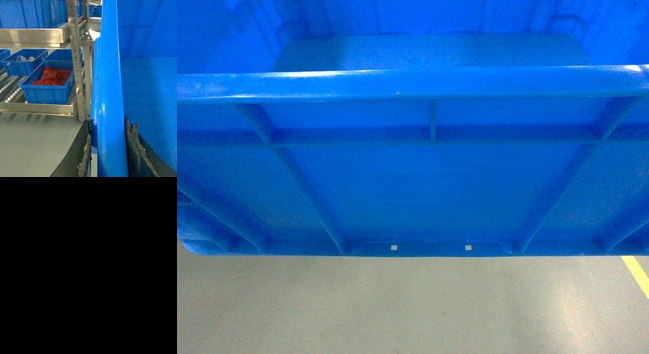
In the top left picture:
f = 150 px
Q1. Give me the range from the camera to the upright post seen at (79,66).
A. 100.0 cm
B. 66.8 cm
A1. A. 100.0 cm

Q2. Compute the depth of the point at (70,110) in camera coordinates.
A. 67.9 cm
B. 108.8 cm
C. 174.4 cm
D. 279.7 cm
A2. B. 108.8 cm

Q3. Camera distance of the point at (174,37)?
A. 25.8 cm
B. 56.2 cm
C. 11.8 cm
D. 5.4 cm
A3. A. 25.8 cm

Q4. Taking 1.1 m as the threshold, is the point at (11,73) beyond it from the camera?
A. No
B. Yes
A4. B. Yes

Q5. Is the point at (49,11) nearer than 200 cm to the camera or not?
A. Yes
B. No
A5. A. Yes

